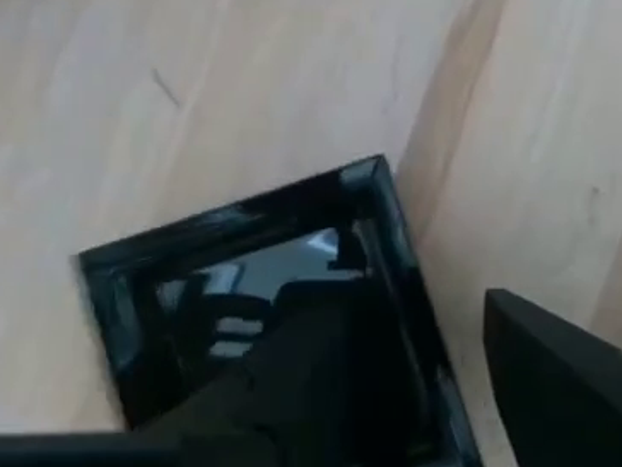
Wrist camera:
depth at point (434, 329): 105 millimeters
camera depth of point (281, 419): 62 millimeters
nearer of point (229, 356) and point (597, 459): point (597, 459)
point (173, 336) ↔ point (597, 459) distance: 72 millimeters
